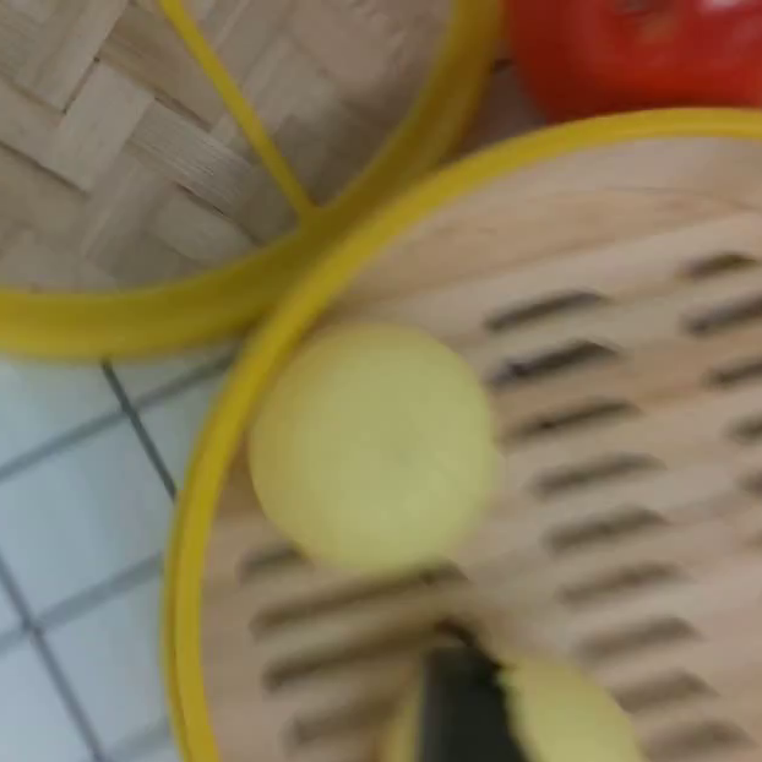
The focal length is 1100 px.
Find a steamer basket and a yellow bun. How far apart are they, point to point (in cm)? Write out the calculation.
Steamer basket: at (705, 277), depth ≈ 28.3 cm
Yellow bun: at (373, 433), depth ≈ 23.7 cm
Gap in the image plane ≈ 9.9 cm
Depth gap = 28.3 − 23.7 = 4.6 cm
Total distance = √(gap in the image plane² + depth gap²) = √(9.9² + 4.6²) = 10.9 cm
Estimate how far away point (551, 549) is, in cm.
27.7
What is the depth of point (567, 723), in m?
0.24
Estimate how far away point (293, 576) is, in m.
0.27
